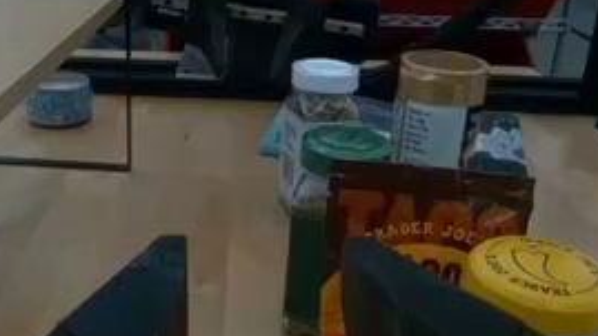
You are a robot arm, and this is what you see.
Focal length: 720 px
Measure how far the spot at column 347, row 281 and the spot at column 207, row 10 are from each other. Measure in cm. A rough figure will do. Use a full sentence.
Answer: The direct distance between the spot at column 347, row 281 and the spot at column 207, row 10 works out to 48 cm.
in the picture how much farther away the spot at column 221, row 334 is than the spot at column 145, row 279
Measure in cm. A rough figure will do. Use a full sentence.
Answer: The additional distance from the camera to the spot at column 221, row 334, beyond the spot at column 145, row 279, is 30 cm.
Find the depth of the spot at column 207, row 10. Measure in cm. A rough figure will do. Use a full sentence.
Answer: The distance between the lens and the spot at column 207, row 10 is 56 cm.
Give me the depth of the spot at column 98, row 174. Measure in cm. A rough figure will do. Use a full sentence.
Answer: The camera sees the spot at column 98, row 174 at a depth of 56 cm.
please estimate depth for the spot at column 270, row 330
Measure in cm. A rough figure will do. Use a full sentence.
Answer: From the lens, the spot at column 270, row 330 is about 40 cm away.
